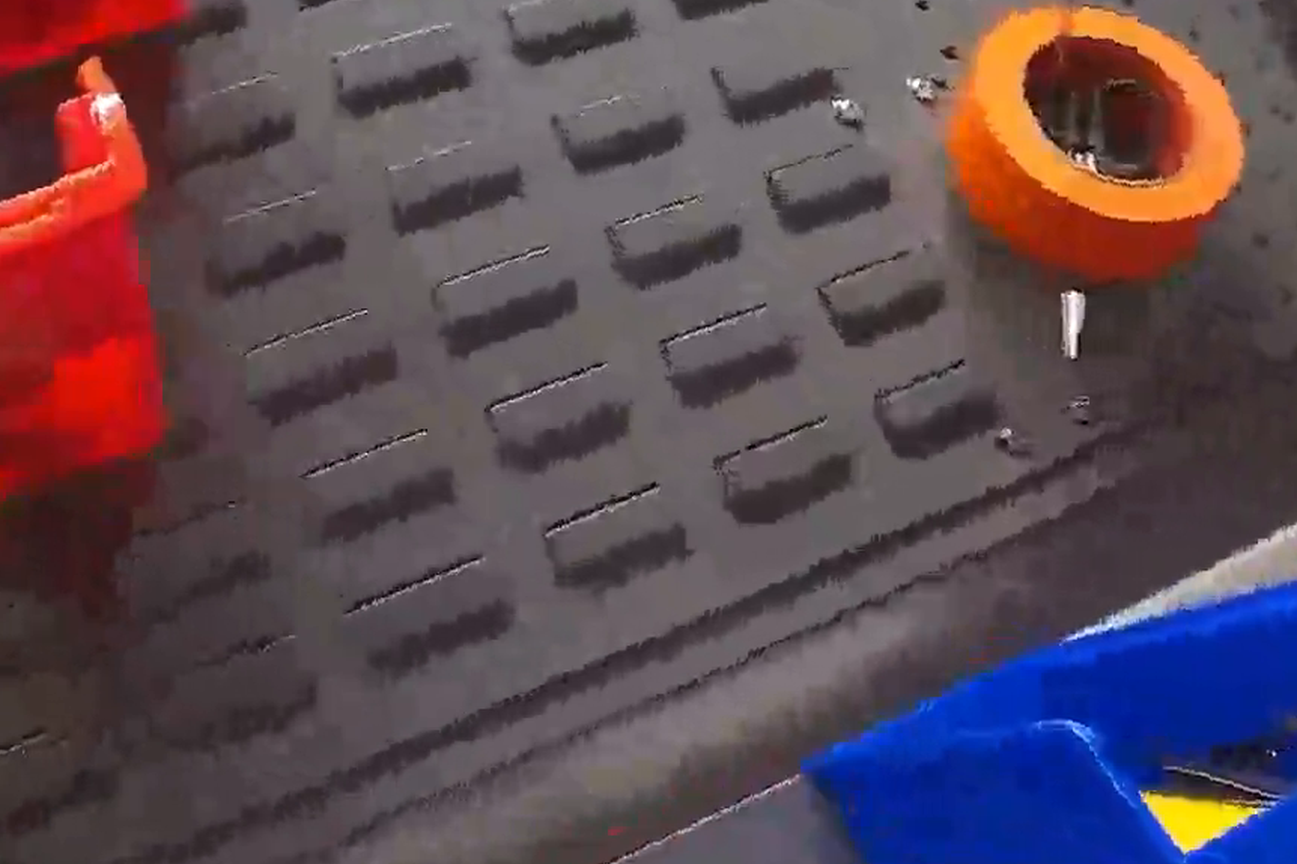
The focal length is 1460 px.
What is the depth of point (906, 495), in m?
0.567
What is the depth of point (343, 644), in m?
0.512
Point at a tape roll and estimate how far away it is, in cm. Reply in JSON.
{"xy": [1103, 223], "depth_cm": 54.1}
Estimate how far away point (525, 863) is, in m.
0.509
